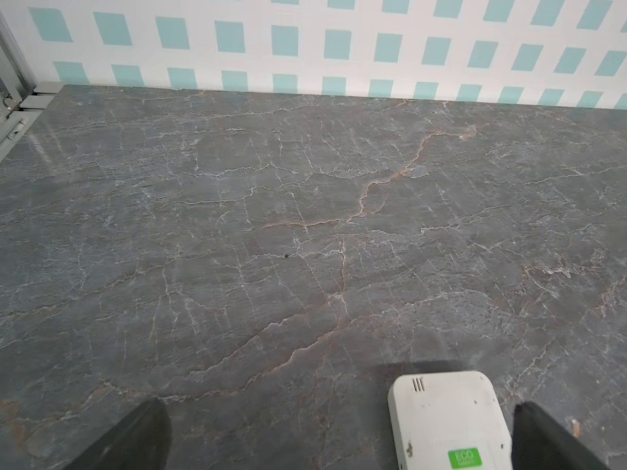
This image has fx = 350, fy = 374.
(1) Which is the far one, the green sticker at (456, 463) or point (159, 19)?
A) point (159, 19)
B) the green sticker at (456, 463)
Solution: A
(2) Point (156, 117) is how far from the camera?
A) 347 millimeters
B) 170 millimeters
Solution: A
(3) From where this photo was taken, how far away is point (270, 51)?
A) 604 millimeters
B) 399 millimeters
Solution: B
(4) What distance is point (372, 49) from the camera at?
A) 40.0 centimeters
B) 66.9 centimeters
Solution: A
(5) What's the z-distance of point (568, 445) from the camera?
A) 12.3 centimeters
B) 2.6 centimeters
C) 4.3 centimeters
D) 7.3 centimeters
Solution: D
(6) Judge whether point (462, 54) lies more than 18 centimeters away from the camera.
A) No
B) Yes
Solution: B
